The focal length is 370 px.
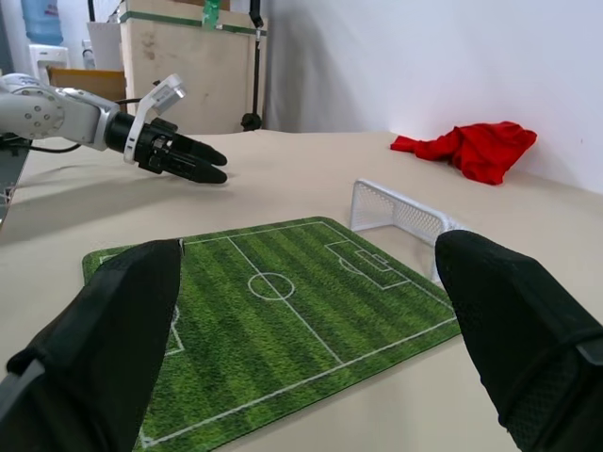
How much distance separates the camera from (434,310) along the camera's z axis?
0.27 metres

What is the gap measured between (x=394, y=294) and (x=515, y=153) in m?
0.52

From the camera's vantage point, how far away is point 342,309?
0.856 feet

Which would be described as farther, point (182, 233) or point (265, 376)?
point (182, 233)

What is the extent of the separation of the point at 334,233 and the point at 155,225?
0.580ft

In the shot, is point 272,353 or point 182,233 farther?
point 182,233

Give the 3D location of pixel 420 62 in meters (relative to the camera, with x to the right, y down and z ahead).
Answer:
(0.309, -0.406, 0.915)

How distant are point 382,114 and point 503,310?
1.06 m

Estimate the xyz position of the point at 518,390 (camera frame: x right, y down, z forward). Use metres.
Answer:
(0.042, 0.031, 0.069)

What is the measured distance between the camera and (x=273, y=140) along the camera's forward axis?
0.78m

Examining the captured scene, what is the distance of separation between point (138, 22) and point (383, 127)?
0.77 metres

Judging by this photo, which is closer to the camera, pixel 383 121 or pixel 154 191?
pixel 154 191

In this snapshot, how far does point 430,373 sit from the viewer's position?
211 millimetres

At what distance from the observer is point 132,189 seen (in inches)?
17.58

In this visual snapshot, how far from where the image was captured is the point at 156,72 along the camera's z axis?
114.1 centimetres

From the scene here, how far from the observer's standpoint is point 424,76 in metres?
0.91

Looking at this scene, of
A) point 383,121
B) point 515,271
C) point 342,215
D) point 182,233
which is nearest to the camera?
point 515,271

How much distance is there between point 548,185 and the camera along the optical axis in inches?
25.74

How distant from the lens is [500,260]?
75 mm

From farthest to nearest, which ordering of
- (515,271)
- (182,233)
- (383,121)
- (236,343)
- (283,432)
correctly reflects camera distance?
(383,121) → (182,233) → (236,343) → (283,432) → (515,271)

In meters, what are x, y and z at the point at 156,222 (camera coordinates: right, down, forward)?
(-0.138, -0.003, 0.367)

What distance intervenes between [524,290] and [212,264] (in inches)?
10.29

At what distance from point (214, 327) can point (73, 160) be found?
0.44 meters
